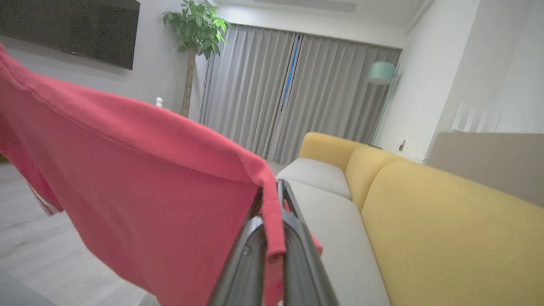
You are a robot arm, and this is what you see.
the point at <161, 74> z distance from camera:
276.3 centimetres
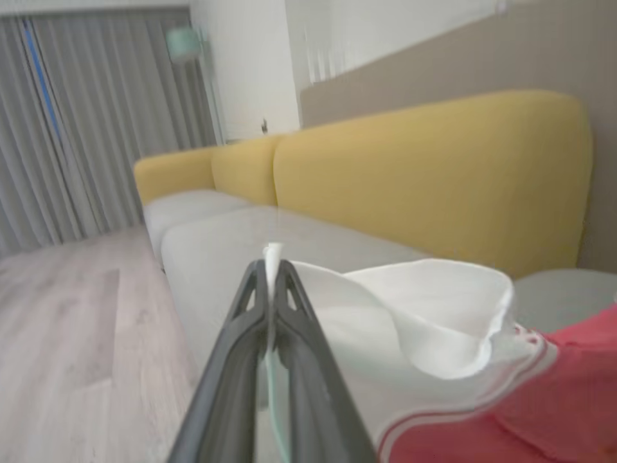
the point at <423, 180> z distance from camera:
80.8 centimetres
